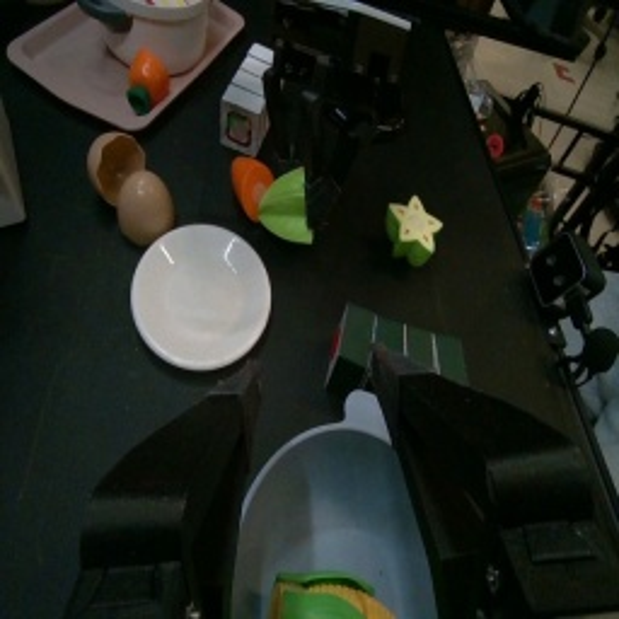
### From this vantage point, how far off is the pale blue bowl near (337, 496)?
about 0.213 m

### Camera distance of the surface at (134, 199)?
about 0.272 m

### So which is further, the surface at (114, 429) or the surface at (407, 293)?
the surface at (407, 293)

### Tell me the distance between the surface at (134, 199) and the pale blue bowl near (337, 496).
about 0.207 m

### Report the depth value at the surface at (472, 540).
about 0.065 m

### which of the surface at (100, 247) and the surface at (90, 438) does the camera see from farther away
the surface at (100, 247)

